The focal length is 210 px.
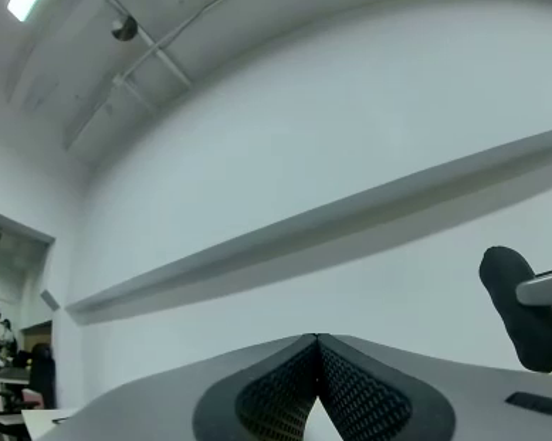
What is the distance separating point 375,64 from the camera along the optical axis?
0.810 metres

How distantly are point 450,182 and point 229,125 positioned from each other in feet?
3.502

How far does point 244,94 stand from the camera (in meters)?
1.183

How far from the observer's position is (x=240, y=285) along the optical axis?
874 millimetres

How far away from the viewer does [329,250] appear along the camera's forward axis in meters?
0.747

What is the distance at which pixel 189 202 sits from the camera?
0.994 metres

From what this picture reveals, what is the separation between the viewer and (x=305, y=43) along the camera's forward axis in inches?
46.21

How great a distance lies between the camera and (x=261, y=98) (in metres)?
1.076

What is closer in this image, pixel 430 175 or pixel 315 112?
pixel 430 175

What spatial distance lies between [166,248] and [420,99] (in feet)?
4.015

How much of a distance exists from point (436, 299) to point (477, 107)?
0.704m

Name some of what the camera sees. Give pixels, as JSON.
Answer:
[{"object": "case", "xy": [524, 305]}]

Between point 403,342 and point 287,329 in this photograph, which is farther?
point 287,329

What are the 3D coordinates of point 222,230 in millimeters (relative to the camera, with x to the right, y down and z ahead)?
(-205, 37, 818)

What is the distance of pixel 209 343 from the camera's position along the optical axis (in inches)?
33.23

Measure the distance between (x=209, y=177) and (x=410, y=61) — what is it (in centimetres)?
107.6

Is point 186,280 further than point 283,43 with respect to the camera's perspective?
No

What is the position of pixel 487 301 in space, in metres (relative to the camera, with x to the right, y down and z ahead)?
(0.624, 0.247, 0.428)
